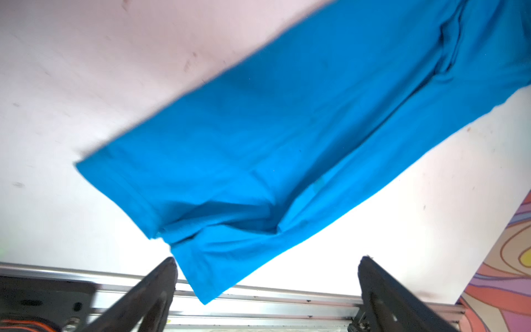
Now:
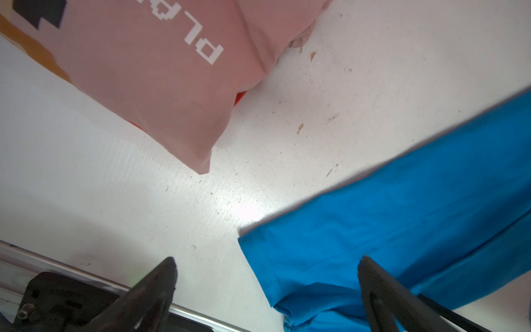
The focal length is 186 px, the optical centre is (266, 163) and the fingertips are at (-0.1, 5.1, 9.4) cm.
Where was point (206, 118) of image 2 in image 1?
out of view
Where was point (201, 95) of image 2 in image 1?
out of view
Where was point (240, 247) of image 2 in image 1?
[87, 175]
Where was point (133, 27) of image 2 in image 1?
out of view
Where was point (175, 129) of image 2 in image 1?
out of view
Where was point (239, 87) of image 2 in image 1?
out of view
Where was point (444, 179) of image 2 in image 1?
[324, 67]
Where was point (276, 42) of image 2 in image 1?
out of view
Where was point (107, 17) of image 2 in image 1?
out of view
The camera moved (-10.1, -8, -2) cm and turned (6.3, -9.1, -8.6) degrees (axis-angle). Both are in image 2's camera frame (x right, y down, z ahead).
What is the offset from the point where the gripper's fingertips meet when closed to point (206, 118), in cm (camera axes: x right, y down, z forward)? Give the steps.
Match in image 1: out of view, so can't triangulate
Estimated depth: about 11.5 cm
Right of the camera: about -3.7 cm
Down from the camera: about -2.6 cm
Offset = (right, down, depth) - fingertips = (-3.7, -2.6, 11.5) - (-0.1, 5.1, 9.4) = (-3.6, -7.7, 2.1) cm
Between the fingers? no
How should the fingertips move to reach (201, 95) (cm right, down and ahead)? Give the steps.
Match in image 1: out of view, so can't triangulate
Estimated depth: about 11.0 cm
Right of the camera: about -3.8 cm
Down from the camera: about -3.8 cm
Offset = (right, down, depth) - fingertips = (-3.8, -3.8, 11.0) - (-0.1, 5.1, 9.4) = (-3.7, -8.9, 1.6) cm
Between the fingers? no
